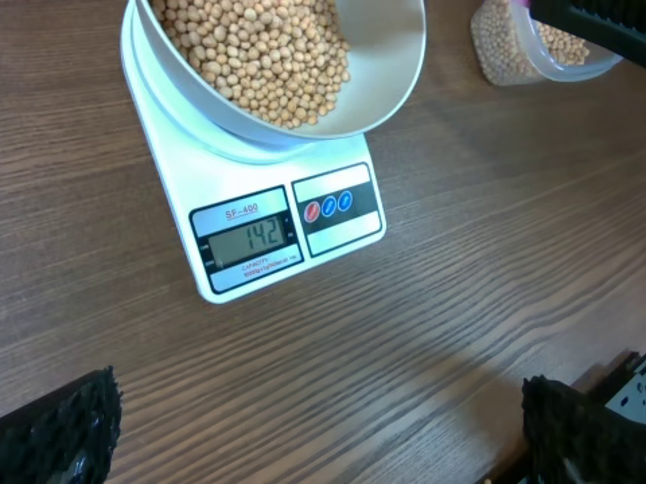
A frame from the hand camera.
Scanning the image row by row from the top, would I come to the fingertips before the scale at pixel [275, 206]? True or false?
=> False.
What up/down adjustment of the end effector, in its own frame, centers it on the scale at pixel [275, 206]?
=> 35 millimetres down.
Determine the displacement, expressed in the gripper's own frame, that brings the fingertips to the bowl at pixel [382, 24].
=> 33 millimetres right, then 75 millimetres up, then 248 millimetres forward.
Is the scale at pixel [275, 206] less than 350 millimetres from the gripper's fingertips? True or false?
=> True.
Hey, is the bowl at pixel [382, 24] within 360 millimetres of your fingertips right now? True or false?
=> True.
